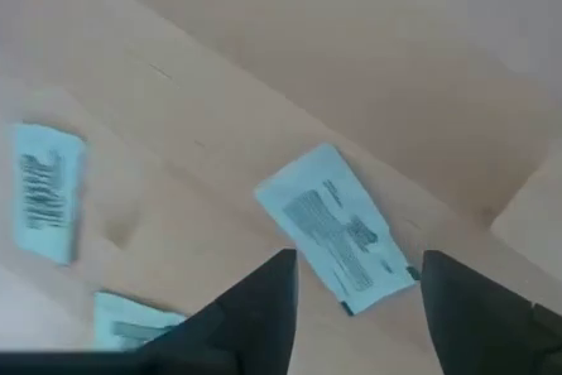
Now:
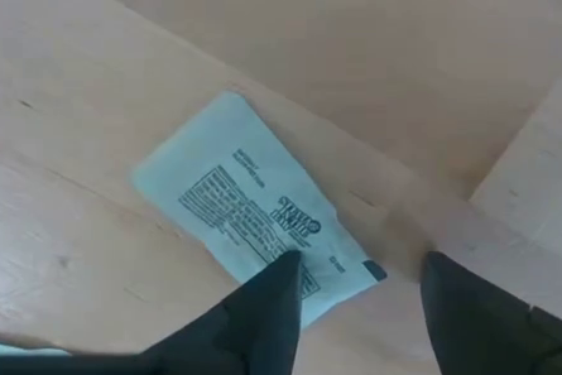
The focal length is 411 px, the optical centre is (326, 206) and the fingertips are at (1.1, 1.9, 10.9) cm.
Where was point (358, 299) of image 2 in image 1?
[400, 294]
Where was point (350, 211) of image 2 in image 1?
[399, 229]
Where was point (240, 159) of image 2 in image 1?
[328, 187]
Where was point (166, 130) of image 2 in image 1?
[280, 164]
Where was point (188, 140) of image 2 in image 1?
[296, 172]
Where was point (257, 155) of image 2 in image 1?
[339, 185]
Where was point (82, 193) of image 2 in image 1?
[221, 201]
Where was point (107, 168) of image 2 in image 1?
[238, 185]
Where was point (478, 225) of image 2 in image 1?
[492, 246]
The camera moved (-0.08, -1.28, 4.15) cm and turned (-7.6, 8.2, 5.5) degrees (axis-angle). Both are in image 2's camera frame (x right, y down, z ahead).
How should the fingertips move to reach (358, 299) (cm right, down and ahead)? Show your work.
In image 1: (400, 294)
Lens distortion: small
Without the rotation = (400, 294) rotated by (7.6, -8.2, -5.5) degrees = (345, 233)
Disparity in y = 233 - 299 = -66 px
Pixels from centre = 233 - 206 = 27 px
Depth = (focal length * move down - pixels from centre * move ahead) / disparity = (411 * (-1.28) - 27 * 4.15) / (-66) = (-526.08 - 112.05) / (-66) = -638.13 / (-66) = 9.7 cm
Right of the camera = (x - centre x) * depth / focal length = (358 - 326) * 9.7 / 411 = 0.8 cm
Down from the camera = (y - centre y) * depth / focal length = (299 - 206) * 9.7 / 411 = 2.2 cm
From the fingertips = (right, down, depth) - fingertips = (0.8, 2.2, 9.7) - (1.1, 1.9, 10.9) = (-0.3, 0.3, -1.2) cm
Between the fingers? yes
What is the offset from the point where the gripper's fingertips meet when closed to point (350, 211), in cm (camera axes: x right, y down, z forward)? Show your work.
In image 1: (399, 229)
Lens distortion: small
Without the rotation = (399, 229) rotated by (7.6, -8.2, -5.5) degrees = (339, 170)
Disparity in y = 170 - 211 = -41 px
Pixels from centre = 170 - 206 = -36 px
Depth = (focal length * move down - pixels from centre * move ahead) / disparity = (411 * (-1.28) - (-36) * 4.15) / (-41) = (-526.08 - (-149.4)) / (-41) = -376.68 / (-41) = 9.2 cm
Right of the camera = (x - centre x) * depth / focal length = (350 - 326) * 9.2 / 411 = 0.5 cm
Down from the camera = (y - centre y) * depth / focal length = (211 - 206) * 9.2 / 411 = 0.1 cm
From the fingertips = (right, down, depth) - fingertips = (0.5, 0.1, 9.2) - (1.1, 1.9, 10.9) = (-0.6, -1.8, -1.7) cm
Between the fingers? no
